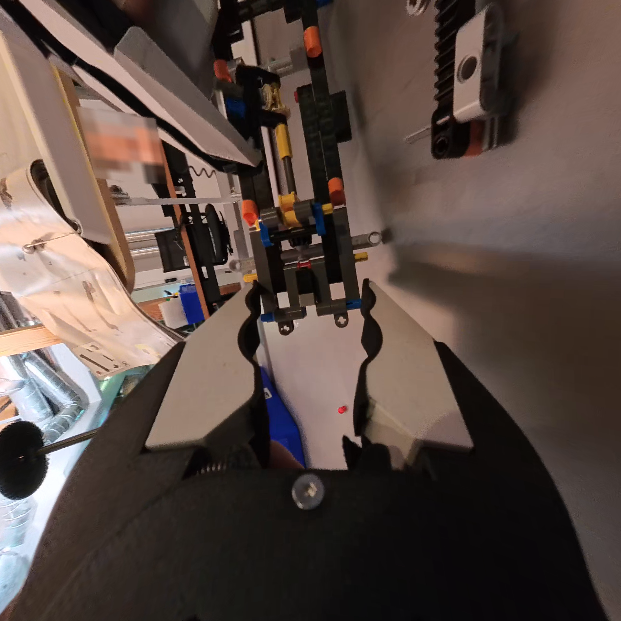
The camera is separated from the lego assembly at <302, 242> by 14.3 centimeters.
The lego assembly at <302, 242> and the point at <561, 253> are 10.4 centimeters apart.
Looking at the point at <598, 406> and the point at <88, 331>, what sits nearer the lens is the point at <598, 406>.
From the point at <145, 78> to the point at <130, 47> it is 0.9 centimeters.
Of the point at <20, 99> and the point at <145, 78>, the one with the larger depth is the point at <20, 99>.
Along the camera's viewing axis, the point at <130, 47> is 10.0 centimeters out.
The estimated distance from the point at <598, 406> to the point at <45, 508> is 409.9 centimeters.
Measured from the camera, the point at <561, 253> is 7.5 centimeters away.
